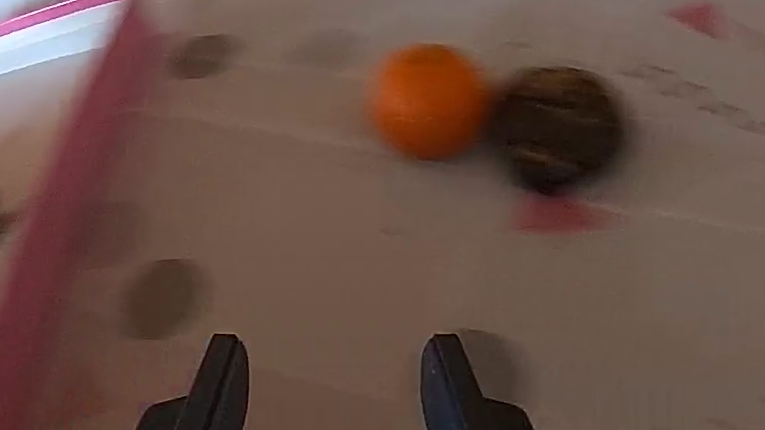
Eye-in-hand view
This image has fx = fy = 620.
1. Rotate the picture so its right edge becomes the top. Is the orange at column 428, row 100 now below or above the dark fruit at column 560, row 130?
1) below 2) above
1) below
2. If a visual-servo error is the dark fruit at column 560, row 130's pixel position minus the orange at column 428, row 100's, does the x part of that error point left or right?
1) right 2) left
1) right
